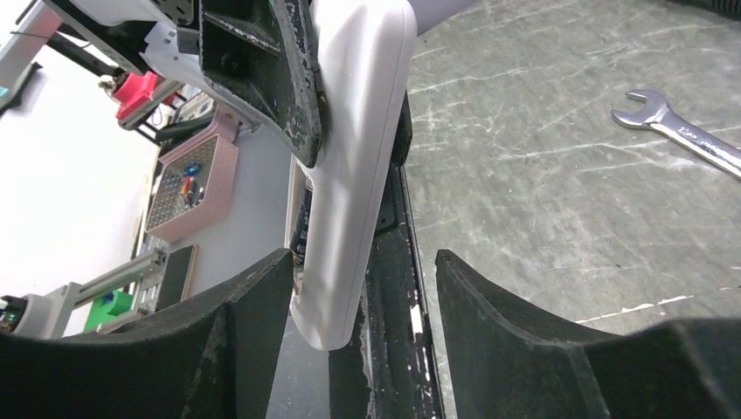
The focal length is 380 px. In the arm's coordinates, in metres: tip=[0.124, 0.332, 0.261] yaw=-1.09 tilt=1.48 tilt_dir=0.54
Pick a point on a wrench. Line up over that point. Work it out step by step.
Wrench: pixel (657, 118)
Spot straight below the gripper: (362, 255)
Gap right in the picture: about 0.174 m
Gap up in the picture: about 0.205 m
Picture right, in the arm's axes = (cos(yaw), sin(yaw)) = (cos(-1.09), sin(-1.09)) = (0.462, -0.887)
Picture up, in the arm's axes = (-sin(yaw), cos(yaw)) = (0.887, 0.462)
Move = gap right * picture right + gap up * picture up = 0.174 * (0.462, -0.887) + 0.205 * (0.887, 0.462) = (0.262, -0.060) m
Goal = tip + move = (0.124, 0.332) + (0.262, -0.060) = (0.386, 0.272) m
Distance to move = sqrt(0.262^2 + (-0.060)^2) = 0.269 m
Lined up to begin with (within 0.02 m)? 0.269 >= 0.02, so no
